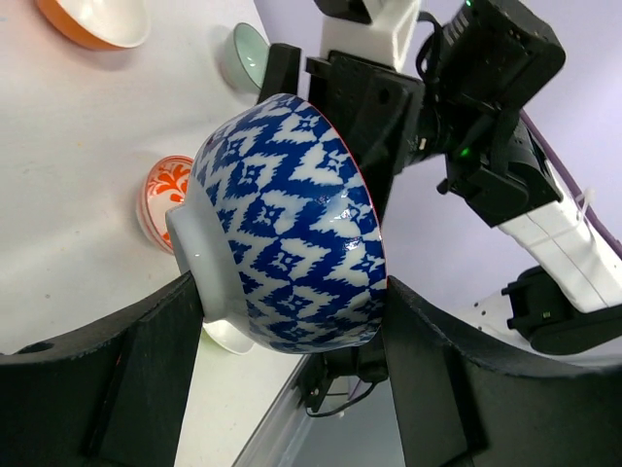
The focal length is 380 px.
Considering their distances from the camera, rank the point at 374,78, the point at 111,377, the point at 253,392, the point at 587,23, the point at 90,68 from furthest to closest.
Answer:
the point at 587,23 > the point at 253,392 > the point at 90,68 > the point at 374,78 > the point at 111,377

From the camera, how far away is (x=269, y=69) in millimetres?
229

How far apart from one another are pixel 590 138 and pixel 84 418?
2.645 ft

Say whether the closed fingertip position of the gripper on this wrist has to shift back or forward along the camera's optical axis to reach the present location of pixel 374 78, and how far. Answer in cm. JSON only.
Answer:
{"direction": "forward", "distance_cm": 3.5}

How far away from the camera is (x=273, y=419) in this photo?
53.5cm

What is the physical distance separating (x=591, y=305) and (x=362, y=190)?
0.390 meters

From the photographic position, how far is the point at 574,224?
0.319m

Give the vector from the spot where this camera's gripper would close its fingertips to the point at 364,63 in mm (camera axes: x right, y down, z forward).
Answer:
(35, -108, 50)

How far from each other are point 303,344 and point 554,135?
71.7cm

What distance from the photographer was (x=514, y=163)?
0.893 feet

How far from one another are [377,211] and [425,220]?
64.6 centimetres

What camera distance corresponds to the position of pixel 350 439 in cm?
70.8

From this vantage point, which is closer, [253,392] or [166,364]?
[166,364]

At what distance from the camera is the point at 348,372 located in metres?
0.642

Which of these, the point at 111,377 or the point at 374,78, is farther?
the point at 374,78

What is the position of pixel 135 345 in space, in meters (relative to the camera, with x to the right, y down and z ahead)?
(-0.040, 0.026, 0.088)

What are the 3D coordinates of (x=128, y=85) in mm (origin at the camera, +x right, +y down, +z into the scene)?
(-213, -177, 444)

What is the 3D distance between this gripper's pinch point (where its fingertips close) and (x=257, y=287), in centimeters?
2.7

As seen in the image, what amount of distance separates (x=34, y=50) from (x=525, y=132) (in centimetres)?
44.8

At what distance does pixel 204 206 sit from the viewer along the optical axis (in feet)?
0.433

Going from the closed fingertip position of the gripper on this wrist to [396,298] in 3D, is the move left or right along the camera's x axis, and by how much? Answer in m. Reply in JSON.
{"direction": "right", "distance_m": 0.034}

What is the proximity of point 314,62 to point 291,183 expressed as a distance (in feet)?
0.470

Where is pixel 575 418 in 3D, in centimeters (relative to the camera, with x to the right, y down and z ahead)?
(3.2, 2.2, 4.6)

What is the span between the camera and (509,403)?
0.054 metres

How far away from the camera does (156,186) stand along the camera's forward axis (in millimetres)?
423

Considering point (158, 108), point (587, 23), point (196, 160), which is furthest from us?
point (587, 23)

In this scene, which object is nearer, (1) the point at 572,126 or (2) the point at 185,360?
(2) the point at 185,360
